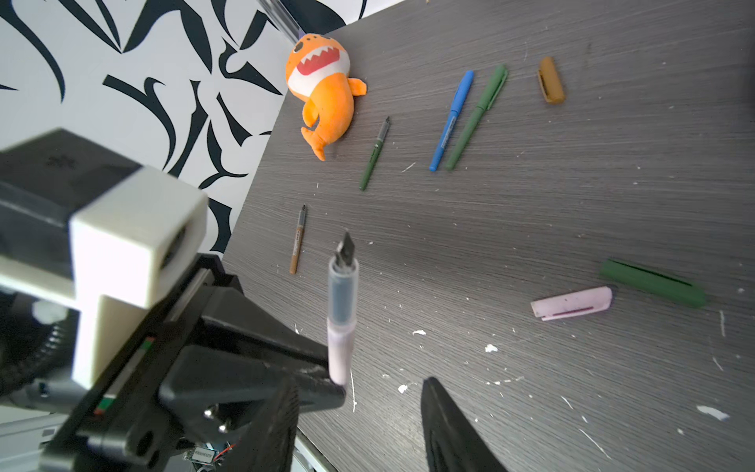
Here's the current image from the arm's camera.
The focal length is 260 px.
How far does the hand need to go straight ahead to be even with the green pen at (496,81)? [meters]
About 0.319 meters.
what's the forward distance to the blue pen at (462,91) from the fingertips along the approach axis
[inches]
About 13.5 inches.
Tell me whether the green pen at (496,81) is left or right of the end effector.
Right.
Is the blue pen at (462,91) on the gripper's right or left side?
Right.
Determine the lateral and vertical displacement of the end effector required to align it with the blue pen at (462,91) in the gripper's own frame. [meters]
0.143 meters right / 0.094 meters up.
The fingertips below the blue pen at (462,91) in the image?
Yes.
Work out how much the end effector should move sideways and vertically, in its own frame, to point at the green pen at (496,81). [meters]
0.176 meters right / 0.104 meters up.
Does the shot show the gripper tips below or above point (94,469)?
Above.
